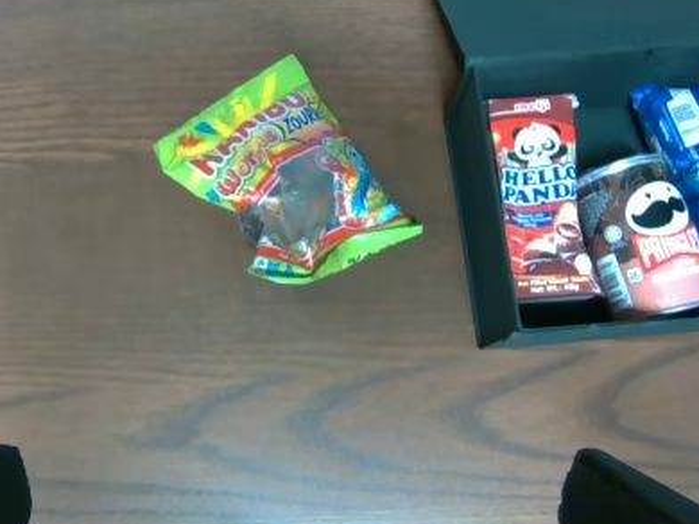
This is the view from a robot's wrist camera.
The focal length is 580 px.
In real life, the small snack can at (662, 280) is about 4.0in long.
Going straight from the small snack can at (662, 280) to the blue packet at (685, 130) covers 4.8in.
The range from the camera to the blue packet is 15.7in.
